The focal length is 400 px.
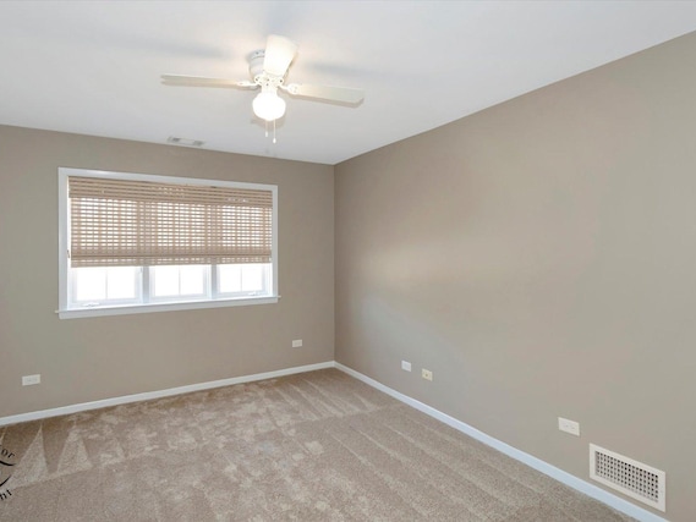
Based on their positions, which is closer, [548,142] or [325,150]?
[548,142]

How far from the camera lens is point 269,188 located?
4672 mm

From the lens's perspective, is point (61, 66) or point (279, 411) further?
point (279, 411)

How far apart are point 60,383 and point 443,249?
3737mm

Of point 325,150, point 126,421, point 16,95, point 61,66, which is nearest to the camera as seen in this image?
point 61,66

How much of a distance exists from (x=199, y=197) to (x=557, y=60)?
344cm

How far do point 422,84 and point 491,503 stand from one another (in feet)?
8.76

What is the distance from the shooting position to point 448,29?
1999 mm

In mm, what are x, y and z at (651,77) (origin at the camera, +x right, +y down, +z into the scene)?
(1662, -1007, 2253)

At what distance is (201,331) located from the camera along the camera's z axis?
4283mm

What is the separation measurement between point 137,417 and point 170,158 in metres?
2.55

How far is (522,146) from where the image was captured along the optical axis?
2910 mm

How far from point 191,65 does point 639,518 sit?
367cm

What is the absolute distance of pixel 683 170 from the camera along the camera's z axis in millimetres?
2149

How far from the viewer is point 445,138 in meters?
3.51

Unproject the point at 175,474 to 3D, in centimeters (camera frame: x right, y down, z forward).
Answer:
(-118, 147, 267)

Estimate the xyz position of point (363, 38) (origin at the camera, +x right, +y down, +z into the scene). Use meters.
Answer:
(0.08, -1.15, 2.06)

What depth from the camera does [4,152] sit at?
10.9 feet

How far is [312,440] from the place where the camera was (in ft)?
10.5

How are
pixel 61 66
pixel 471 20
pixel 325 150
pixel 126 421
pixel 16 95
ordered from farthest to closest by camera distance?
pixel 325 150
pixel 126 421
pixel 16 95
pixel 61 66
pixel 471 20

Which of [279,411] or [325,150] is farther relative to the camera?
[325,150]

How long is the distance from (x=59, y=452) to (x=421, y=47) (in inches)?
147

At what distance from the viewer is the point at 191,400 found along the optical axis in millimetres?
3970
